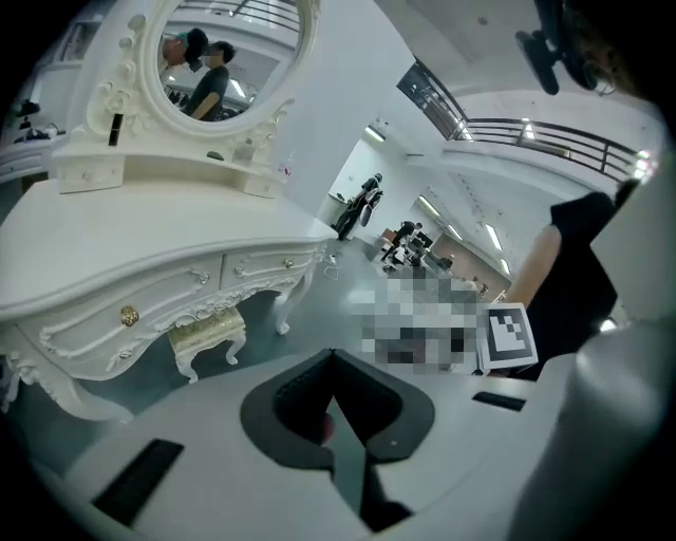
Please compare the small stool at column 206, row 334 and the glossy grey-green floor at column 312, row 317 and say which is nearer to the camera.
the small stool
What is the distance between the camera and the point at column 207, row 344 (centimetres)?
41.1cm
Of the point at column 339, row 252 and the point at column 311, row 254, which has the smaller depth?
the point at column 311, row 254
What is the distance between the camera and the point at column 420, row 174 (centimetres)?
367.8cm
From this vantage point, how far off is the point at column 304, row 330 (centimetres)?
113.8cm
